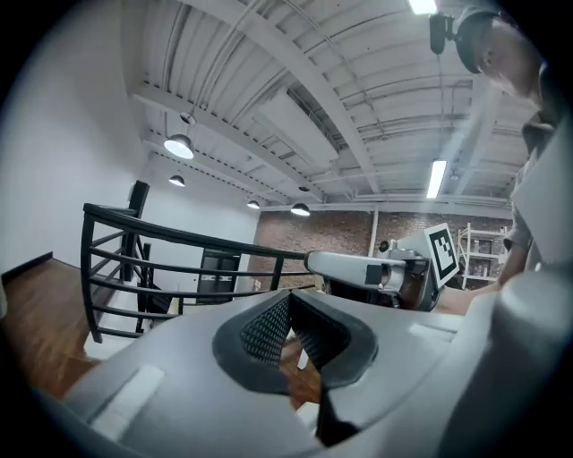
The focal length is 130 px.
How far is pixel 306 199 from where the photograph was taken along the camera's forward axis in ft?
17.639

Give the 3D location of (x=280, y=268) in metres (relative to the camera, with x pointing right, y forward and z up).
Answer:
(-0.050, 1.251, -0.415)

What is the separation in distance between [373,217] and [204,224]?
19.901ft

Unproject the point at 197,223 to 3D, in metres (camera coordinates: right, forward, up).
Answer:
(-3.556, 4.881, 0.086)

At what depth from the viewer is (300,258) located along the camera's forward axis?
4.708 ft

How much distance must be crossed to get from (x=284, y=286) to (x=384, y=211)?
4177 mm

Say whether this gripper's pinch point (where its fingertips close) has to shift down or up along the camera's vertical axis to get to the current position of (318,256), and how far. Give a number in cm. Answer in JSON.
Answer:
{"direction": "up", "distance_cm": 2.4}

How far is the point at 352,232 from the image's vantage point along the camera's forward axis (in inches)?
147.70

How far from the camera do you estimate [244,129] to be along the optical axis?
231.6 centimetres

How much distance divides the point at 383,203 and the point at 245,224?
5.712 meters

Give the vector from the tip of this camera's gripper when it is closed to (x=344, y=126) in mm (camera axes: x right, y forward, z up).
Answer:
(778, 1392, 1389)

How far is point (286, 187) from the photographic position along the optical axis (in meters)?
4.940

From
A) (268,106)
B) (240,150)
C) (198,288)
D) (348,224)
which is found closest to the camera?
(268,106)

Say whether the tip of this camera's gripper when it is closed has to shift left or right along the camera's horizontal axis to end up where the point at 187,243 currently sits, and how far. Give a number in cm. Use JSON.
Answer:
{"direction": "left", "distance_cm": 60.5}

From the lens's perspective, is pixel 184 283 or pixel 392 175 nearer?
pixel 392 175

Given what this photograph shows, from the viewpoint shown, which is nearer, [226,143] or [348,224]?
[226,143]

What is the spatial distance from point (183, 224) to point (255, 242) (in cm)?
356.2

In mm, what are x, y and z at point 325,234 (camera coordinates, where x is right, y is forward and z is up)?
(1304, 4353, -313)

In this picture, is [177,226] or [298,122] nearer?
[298,122]

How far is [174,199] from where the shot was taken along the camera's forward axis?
13.654 ft

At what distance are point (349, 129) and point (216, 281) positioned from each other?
7.325 metres

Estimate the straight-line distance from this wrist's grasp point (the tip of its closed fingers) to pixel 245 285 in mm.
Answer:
6996

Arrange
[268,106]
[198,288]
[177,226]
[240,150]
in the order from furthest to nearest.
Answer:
[198,288]
[177,226]
[240,150]
[268,106]

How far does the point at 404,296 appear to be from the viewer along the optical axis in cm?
10.3

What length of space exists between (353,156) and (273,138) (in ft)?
5.437

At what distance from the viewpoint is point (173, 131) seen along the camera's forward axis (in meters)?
2.394

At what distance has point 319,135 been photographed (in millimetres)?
1776
